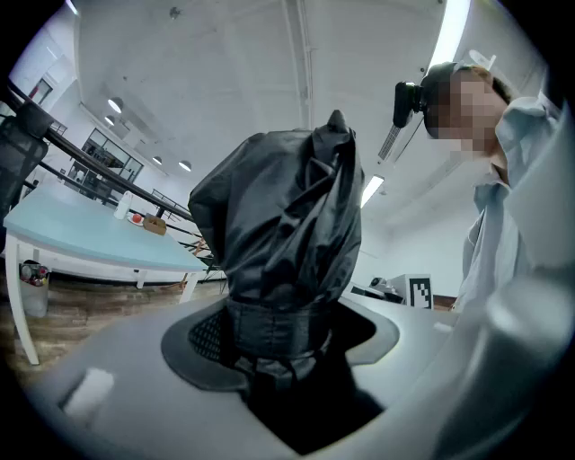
The scene depth at the spot at (283, 116) is 2.42 metres.
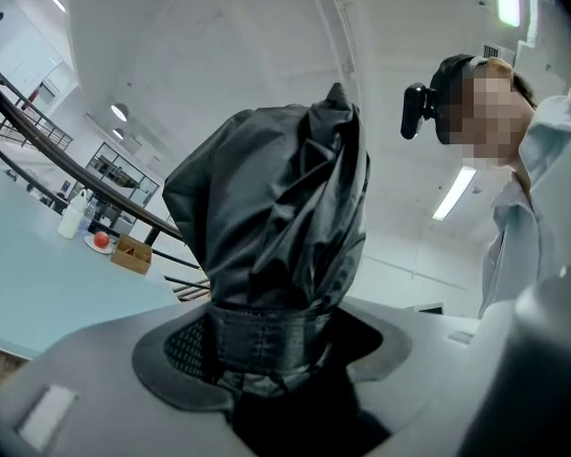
The scene depth at the spot at (365, 265) is 3.04 metres.
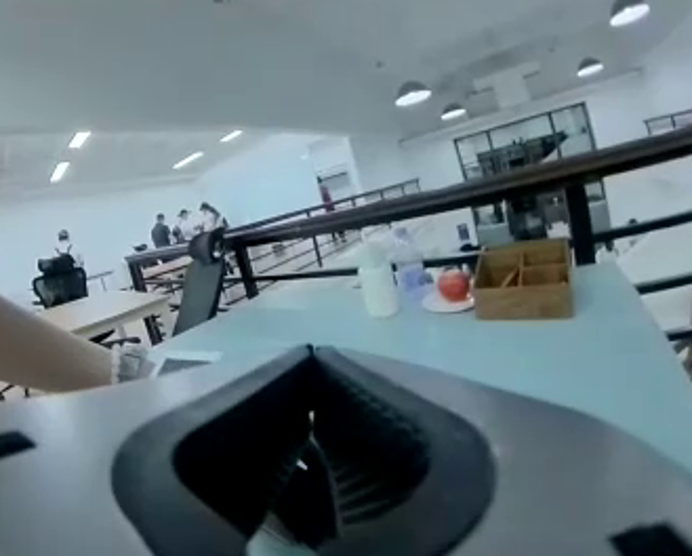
The scene depth at the spot at (70, 81) is 1.73 metres.
